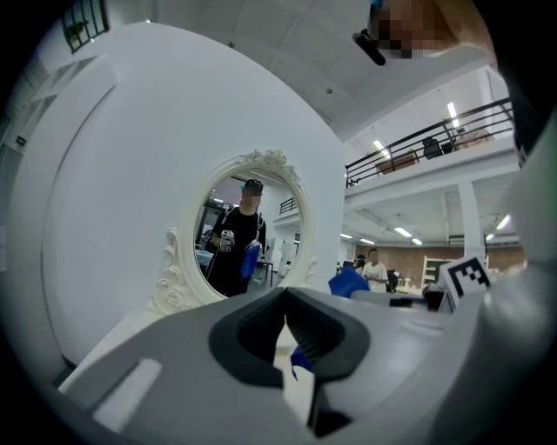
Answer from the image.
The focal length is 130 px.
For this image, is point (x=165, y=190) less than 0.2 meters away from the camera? no
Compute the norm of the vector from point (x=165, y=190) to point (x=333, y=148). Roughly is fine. approx. 99 centimeters
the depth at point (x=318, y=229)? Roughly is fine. approx. 66 centimeters
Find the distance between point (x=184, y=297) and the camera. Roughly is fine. approx. 37 centimeters
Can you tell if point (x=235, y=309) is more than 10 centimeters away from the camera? no
